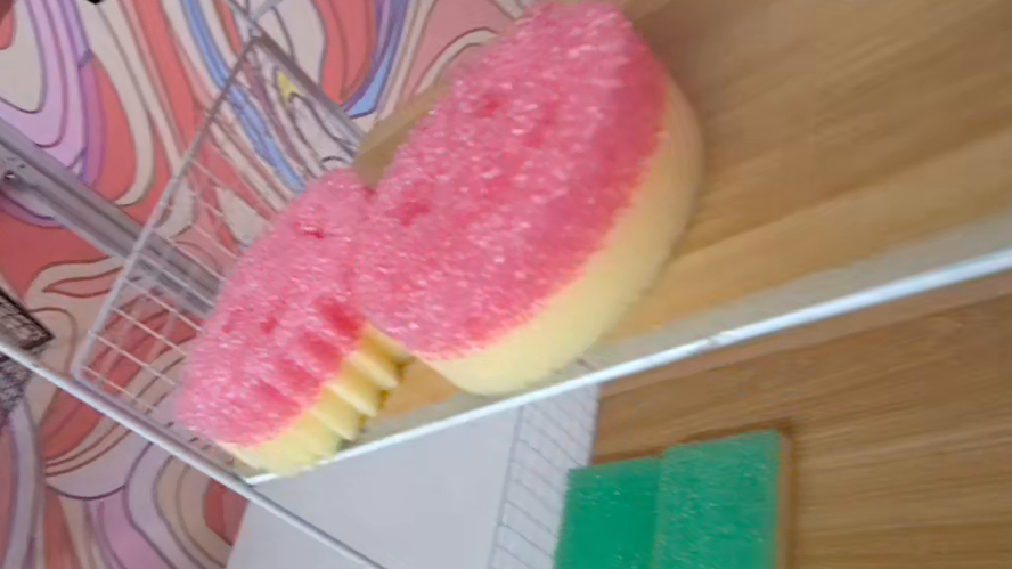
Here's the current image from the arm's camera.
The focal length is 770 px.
Can you tell how far the bottom board is from the camera?
Options: 6.4 cm | 19.7 cm | 34.7 cm | 11.2 cm
Answer:
34.7 cm
Teleop here, how wide is the pink smiley sponge near (536, 196) so I can set the jaws?
Options: 9.2 cm | 6.3 cm
Answer:
9.2 cm
